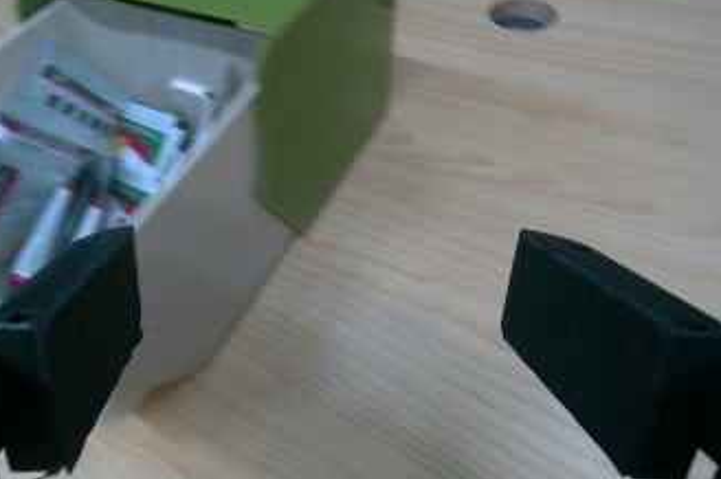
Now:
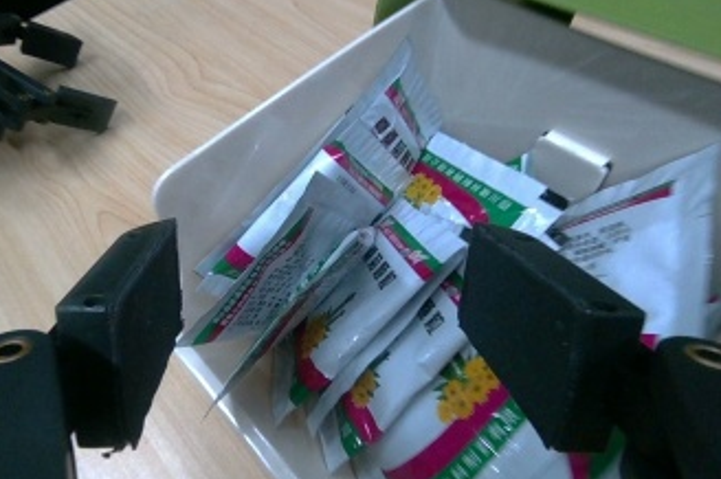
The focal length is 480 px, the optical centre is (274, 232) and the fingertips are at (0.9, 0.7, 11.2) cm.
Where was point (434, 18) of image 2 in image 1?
[71, 18]
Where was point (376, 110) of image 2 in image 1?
[42, 89]
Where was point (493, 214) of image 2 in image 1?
[152, 146]
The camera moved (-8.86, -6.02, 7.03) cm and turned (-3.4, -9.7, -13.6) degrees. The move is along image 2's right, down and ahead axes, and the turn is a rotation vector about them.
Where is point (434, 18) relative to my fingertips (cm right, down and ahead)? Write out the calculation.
In image 1: (71, 18)
Lens distortion: small
Corrected for the turn = (71, 18) rotated by (3.4, 9.7, 13.6) degrees = (213, -38)
Shift in x = 213 − 434 = -221 px
Pixels from centre = 213 − 274 = -61 px
Depth = (focal length × move right − pixels from centre × move ahead) ÷ shift = (480 × (-8.86) − (-61) × 7.03) ÷ (-221) = (-4252.8 − (-428.83)) ÷ (-221) = -3823.97 ÷ (-221) = 17.3 cm
Right of the camera = (x − centre x) × depth ÷ focal length = (434 − 274) × 17.3 ÷ 480 = 5.8 cm
Down from the camera = (y − centre y) × depth ÷ focal length = (18 − 232) × 17.3 ÷ 480 = -7.7 cm
Offset = (right, down, depth) − fingertips = (5.8, -7.7, 17.3) − (0.9, 0.7, 11.2) = (4.9, -8.4, 6.1) cm
Would the fingertips close on that exact spot? no
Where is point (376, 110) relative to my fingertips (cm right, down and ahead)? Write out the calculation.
In image 1: (42, 89)
Lens distortion: small
Corrected for the turn = (42, 89) rotated by (3.4, 9.7, 13.6) degrees = (172, 27)
Shift in x = 172 − 376 = -204 px
Pixels from centre = 172 − 274 = -102 px
Depth = (focal length × move right − pixels from centre × move ahead) ÷ shift = (480 × (-8.86) − (-102) × 7.03) ÷ (-204) = (-4252.8 − (-717.06)) ÷ (-204) = -3535.74 ÷ (-204) = 17.3 cm
Right of the camera = (x − centre x) × depth ÷ focal length = (376 − 274) × 17.3 ÷ 480 = 3.7 cm
Down from the camera = (y − centre y) × depth ÷ focal length = (110 − 232) × 17.3 ÷ 480 = -4.4 cm
Offset = (right, down, depth) − fingertips = (3.7, -4.4, 17.3) − (0.9, 0.7, 11.2) = (2.8, -5.1, 6.1) cm
Would the fingertips close on that exact spot? no
